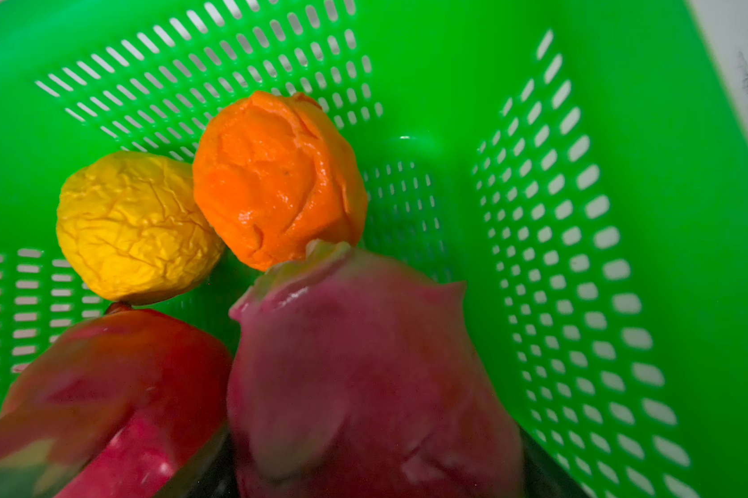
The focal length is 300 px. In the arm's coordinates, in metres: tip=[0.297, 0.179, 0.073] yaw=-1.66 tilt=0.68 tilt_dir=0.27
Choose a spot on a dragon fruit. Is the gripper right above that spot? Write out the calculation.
Dragon fruit: pixel (374, 430)
Spot straight below the gripper: (368, 430)
Error right in the picture ≈ 0.010 m
Error up in the picture ≈ 0.011 m
Picture right, in the arm's axes = (cos(yaw), sin(yaw)) = (cos(-1.66), sin(-1.66)) = (-0.089, -0.996)
Picture up, in the arm's axes = (-sin(yaw), cos(yaw)) = (0.996, -0.089)
Move = error right × picture right + error up × picture up = 0.010 × (-0.089, -0.996) + 0.011 × (0.996, -0.089) = (0.010, -0.011) m
Goal = tip + move = (0.297, 0.179) + (0.010, -0.011) = (0.307, 0.168) m
Distance to move = √(0.010² + (-0.011)²) = 0.015 m
Lined up (within 0.02 m)? 0.015 < 0.02, so yes
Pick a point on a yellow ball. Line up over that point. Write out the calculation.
Yellow ball: pixel (142, 246)
Spot straight below the gripper: (368, 430)
Error right in the picture ≈ -0.099 m
Error up in the picture ≈ 0.060 m
Picture right, in the arm's axes = (cos(yaw), sin(yaw)) = (cos(-1.66), sin(-1.66)) = (-0.089, -0.996)
Picture up, in the arm's axes = (-sin(yaw), cos(yaw)) = (0.996, -0.089)
Move = error right × picture right + error up × picture up = -0.099 × (-0.089, -0.996) + 0.060 × (0.996, -0.089) = (0.069, 0.093) m
Goal = tip + move = (0.297, 0.179) + (0.069, 0.093) = (0.366, 0.272) m
Distance to move = √(0.069² + 0.093²) = 0.116 m
Lined up before moving (within 0.02 m)? 0.116 ≥ 0.02, so no
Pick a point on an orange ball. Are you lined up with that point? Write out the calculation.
Orange ball: pixel (279, 185)
Spot straight below the gripper: (368, 430)
Error right in the picture ≈ -0.030 m
Error up in the picture ≈ 0.076 m
Picture right, in the arm's axes = (cos(yaw), sin(yaw)) = (cos(-1.66), sin(-1.66)) = (-0.089, -0.996)
Picture up, in the arm's axes = (-sin(yaw), cos(yaw)) = (0.996, -0.089)
Move = error right × picture right + error up × picture up = -0.030 × (-0.089, -0.996) + 0.076 × (0.996, -0.089) = (0.078, 0.023) m
Goal = tip + move = (0.297, 0.179) + (0.078, 0.023) = (0.375, 0.202) m
Distance to move = √(0.078² + 0.023²) = 0.081 m
Lined up (within 0.02 m)? 0.081 ≥ 0.02, so no
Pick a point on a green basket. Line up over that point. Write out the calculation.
Green basket: pixel (537, 124)
Spot straight below the gripper: (368, 430)
Error right in the picture ≈ 0.054 m
Error up in the picture ≈ 0.085 m
Picture right, in the arm's axes = (cos(yaw), sin(yaw)) = (cos(-1.66), sin(-1.66)) = (-0.089, -0.996)
Picture up, in the arm's axes = (-sin(yaw), cos(yaw)) = (0.996, -0.089)
Move = error right × picture right + error up × picture up = 0.054 × (-0.089, -0.996) + 0.085 × (0.996, -0.089) = (0.080, -0.061) m
Goal = tip + move = (0.297, 0.179) + (0.080, -0.061) = (0.377, 0.118) m
Distance to move = √(0.080² + (-0.061)²) = 0.101 m
Lined up before moving (within 0.02 m)? 0.101 ≥ 0.02, so no
